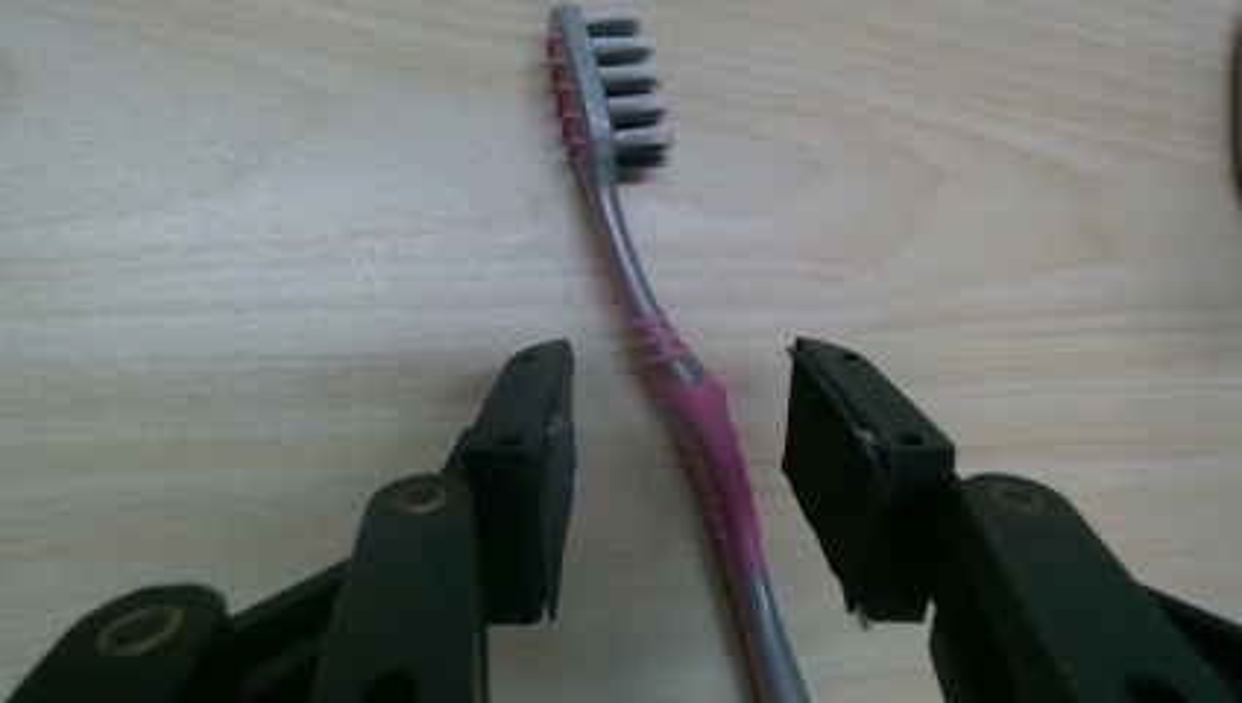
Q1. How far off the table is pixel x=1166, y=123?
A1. It's 0.0 centimetres up.

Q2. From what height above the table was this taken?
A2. The camera is at 11.7 centimetres.

